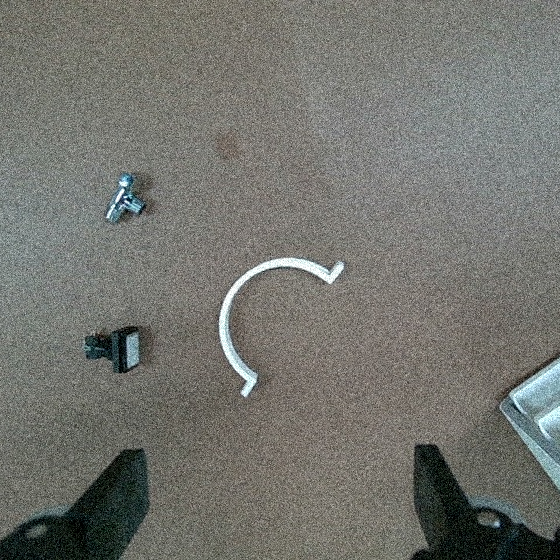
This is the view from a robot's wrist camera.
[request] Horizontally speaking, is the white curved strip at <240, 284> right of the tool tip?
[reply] no
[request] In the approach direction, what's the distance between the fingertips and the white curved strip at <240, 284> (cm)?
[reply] 37.2
